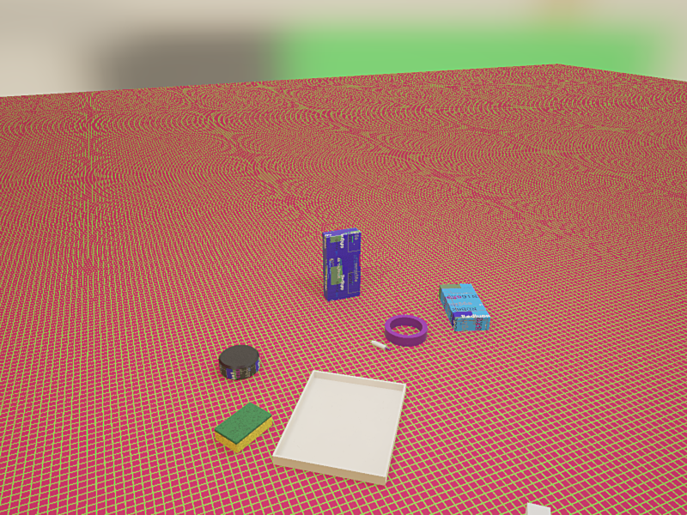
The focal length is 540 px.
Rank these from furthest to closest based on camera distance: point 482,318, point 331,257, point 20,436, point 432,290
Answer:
point 432,290 → point 331,257 → point 482,318 → point 20,436

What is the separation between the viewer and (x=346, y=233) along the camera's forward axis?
4.452 ft

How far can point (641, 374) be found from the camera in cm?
113.6

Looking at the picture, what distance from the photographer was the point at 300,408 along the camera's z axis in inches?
40.99

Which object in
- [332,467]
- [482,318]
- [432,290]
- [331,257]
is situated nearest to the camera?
[332,467]

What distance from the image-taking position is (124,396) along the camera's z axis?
107.9 cm

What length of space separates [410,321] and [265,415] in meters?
0.451

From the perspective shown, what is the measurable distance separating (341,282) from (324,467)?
22.83 inches

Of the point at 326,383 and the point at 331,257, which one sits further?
the point at 331,257

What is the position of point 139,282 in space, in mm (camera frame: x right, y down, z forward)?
(-567, 70, 1512)

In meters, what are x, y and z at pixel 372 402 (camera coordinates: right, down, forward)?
(0.056, 0.282, 1.055)

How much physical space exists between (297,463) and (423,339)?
451 millimetres

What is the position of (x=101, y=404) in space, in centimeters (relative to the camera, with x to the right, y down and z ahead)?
(-47.0, 28.6, 105.9)

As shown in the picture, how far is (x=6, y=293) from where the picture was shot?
1.463 metres

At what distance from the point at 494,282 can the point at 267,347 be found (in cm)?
66.2

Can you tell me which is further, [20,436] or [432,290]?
[432,290]

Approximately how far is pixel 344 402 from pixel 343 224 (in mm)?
929

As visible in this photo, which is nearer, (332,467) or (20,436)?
(332,467)

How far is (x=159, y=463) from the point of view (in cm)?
92.5

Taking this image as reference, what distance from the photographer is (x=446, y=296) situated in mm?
1362

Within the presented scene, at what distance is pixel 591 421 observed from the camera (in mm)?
1010

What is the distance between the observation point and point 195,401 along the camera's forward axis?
1.067m

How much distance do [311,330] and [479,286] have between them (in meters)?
0.498
